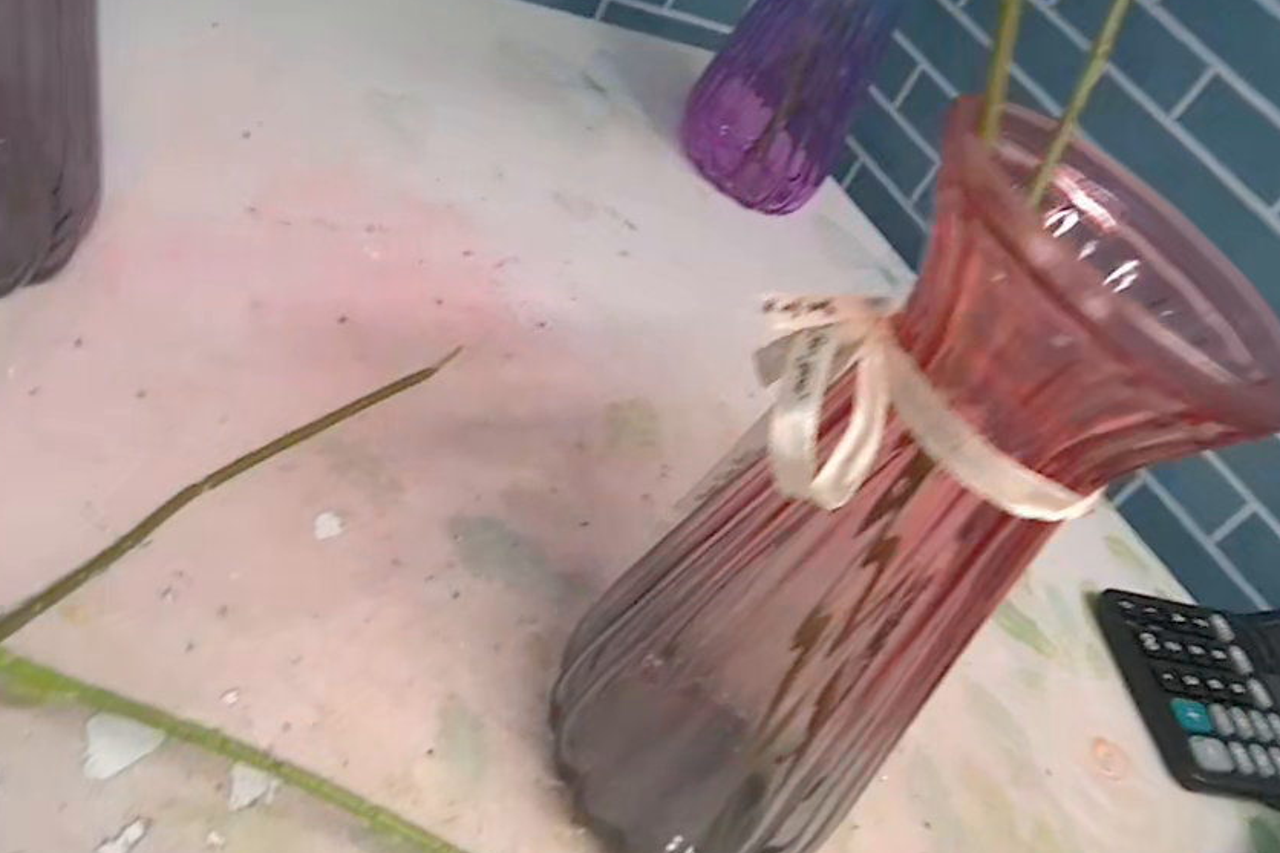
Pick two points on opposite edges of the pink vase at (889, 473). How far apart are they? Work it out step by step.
Physical size: about 23.2 cm
Edges: (555, 771), (1181, 214)
Apparent size = sqrt((1181 - 555)^2 + (771 - 214)^2) = 838 px
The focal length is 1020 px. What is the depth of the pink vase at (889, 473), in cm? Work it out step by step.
Depth = focal length * physical size / apparent size = 1020 * 23.2 / 838 = 28.2 cm
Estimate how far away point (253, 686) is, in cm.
30.5
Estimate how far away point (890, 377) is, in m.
0.239
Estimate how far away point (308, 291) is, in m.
0.423
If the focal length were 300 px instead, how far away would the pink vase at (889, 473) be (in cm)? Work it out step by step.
Depth = focal length * physical size / apparent size = 300 * 23.2 / 838 = 8.3 cm
